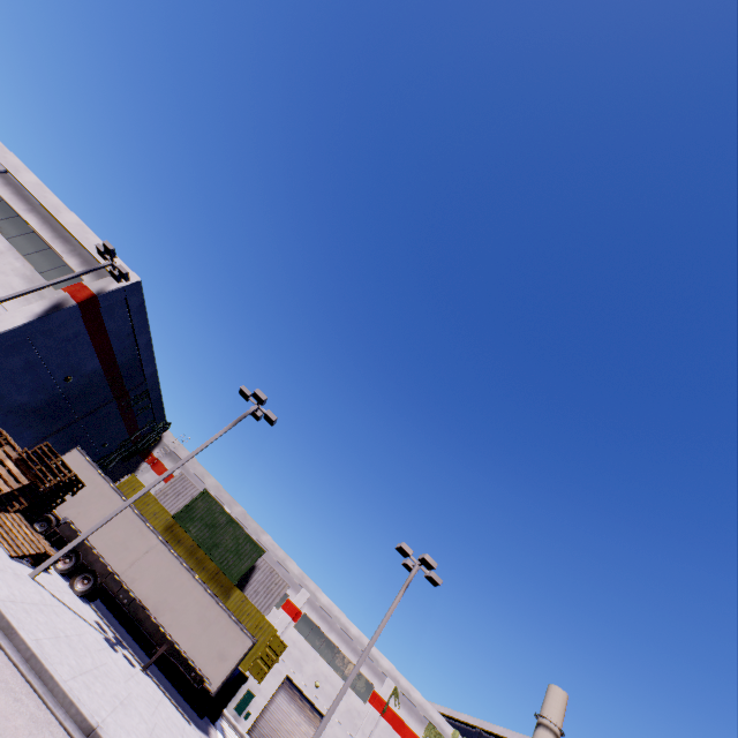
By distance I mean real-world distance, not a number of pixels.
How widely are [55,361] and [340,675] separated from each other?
112 feet

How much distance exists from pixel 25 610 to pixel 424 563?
13458 mm

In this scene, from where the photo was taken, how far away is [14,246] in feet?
66.9

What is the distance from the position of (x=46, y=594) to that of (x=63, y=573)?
4.72 meters

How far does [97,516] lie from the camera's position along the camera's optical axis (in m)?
20.6

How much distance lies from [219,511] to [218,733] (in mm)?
12245

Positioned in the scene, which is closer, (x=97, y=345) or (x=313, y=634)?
(x=97, y=345)

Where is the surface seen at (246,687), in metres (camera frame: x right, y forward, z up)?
(-10.11, 30.39, -26.26)

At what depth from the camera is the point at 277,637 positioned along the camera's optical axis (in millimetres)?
24281

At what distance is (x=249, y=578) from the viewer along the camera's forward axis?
27391 mm

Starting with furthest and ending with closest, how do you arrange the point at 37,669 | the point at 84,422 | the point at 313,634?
the point at 313,634 > the point at 84,422 > the point at 37,669

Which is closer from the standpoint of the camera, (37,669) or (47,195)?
(37,669)

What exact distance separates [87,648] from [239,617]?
570 inches

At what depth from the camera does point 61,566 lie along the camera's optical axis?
16.2 meters

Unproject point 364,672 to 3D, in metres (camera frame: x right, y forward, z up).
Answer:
(-0.37, 33.72, -27.77)

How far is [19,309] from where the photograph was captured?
60.2 ft

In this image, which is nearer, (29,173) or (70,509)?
(70,509)

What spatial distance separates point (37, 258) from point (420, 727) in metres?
46.3

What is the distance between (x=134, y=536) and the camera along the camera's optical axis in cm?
2066

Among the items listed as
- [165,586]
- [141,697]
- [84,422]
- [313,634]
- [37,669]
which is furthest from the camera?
[313,634]

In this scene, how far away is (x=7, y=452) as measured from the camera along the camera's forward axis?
14867 millimetres

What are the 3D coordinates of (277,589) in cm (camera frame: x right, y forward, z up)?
(-687, 2764, -1654)

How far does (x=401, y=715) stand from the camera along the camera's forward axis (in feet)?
108
